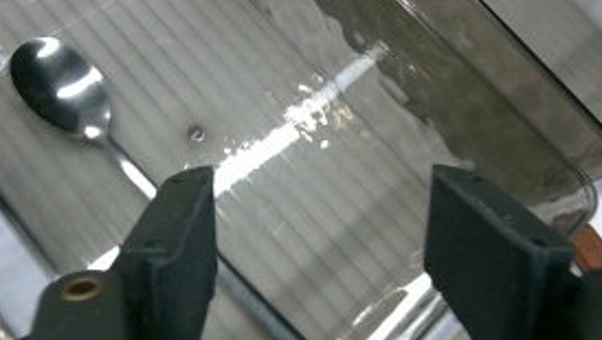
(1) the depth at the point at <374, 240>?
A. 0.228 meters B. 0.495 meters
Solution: A. 0.228 meters
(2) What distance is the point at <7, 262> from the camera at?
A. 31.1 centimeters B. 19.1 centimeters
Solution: B. 19.1 centimeters
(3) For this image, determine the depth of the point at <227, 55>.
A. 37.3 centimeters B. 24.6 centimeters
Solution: B. 24.6 centimeters
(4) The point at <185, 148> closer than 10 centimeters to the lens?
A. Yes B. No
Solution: B. No
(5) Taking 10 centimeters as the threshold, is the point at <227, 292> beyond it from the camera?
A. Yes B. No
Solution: A. Yes
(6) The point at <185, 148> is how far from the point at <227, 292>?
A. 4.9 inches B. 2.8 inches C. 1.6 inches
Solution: B. 2.8 inches
